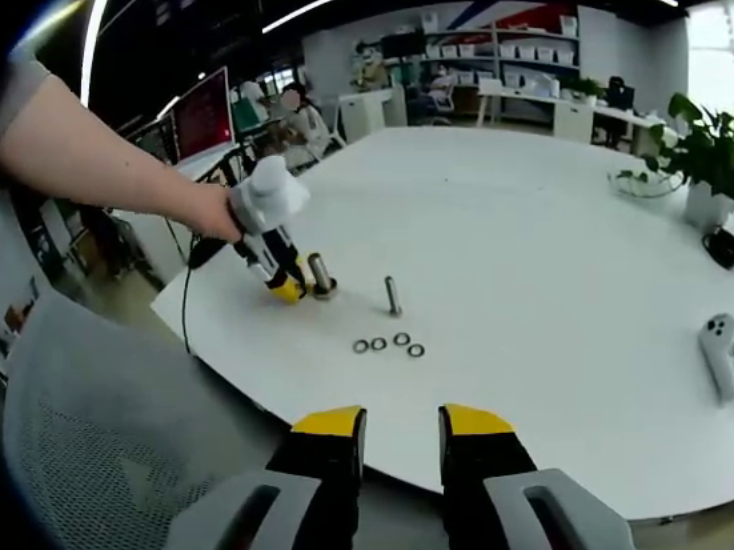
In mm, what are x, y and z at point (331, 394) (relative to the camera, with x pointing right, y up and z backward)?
(-40, -128, -282)

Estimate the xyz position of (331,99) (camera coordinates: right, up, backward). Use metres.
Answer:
(-0.500, 2.270, -3.120)

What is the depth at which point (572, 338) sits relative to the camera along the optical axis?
0.258m

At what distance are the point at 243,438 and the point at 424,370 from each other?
0.732 ft

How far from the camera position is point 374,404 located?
0.867 ft

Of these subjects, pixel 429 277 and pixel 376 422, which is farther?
pixel 429 277

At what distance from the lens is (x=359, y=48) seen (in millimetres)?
3589

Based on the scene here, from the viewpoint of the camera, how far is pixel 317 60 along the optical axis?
3.901 m

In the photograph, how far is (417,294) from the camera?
36.8 cm

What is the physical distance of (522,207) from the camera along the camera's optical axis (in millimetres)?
484

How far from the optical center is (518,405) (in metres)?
0.224

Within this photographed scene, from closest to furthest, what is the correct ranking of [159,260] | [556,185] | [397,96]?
[556,185]
[159,260]
[397,96]

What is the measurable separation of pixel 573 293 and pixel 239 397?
1.506ft

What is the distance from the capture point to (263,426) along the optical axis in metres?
0.272

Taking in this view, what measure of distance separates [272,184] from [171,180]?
0.130 meters

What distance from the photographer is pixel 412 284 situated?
1.264 ft

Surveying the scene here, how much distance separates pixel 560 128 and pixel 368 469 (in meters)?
3.136

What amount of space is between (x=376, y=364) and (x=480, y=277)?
18.5cm

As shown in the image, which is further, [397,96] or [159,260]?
[397,96]

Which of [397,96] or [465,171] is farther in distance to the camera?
[397,96]

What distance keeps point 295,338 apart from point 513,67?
5191mm

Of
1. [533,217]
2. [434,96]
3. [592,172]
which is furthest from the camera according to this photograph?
[434,96]

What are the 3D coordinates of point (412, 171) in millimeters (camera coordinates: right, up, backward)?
(117, 277, -707)
